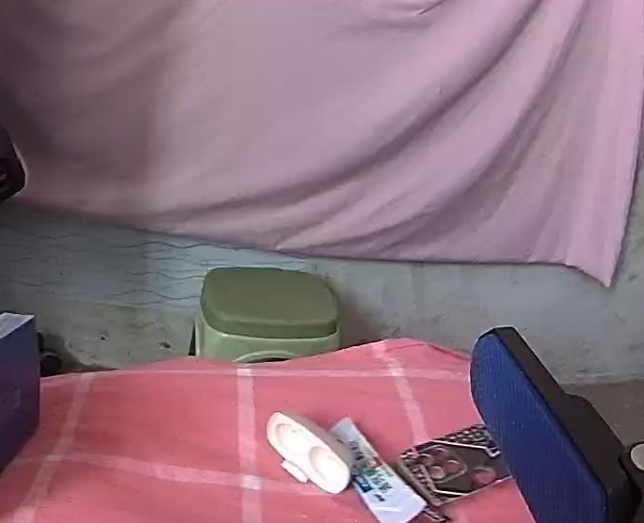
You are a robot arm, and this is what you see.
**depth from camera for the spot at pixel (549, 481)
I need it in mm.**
83 millimeters

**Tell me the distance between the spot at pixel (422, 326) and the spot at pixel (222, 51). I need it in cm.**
71.8 centimeters

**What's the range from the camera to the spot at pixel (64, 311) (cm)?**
114.5 centimeters

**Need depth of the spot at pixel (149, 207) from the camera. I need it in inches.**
41.1 inches

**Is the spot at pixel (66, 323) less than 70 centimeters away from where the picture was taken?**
no

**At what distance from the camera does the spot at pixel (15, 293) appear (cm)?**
111.5 centimeters

